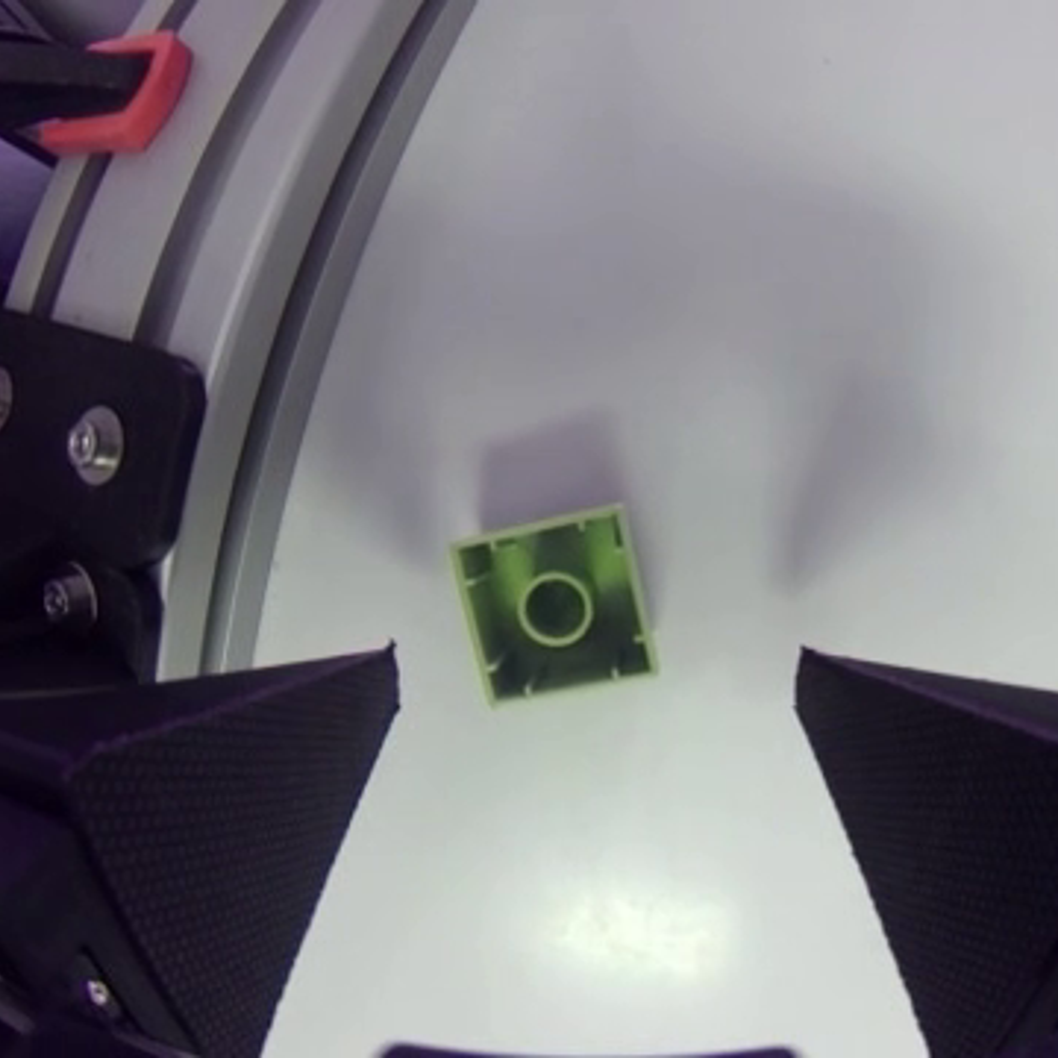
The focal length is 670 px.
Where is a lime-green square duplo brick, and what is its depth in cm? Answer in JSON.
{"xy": [551, 586], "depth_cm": 12.2}
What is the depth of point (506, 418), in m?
0.141
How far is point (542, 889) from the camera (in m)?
0.140
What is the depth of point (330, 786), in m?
0.079
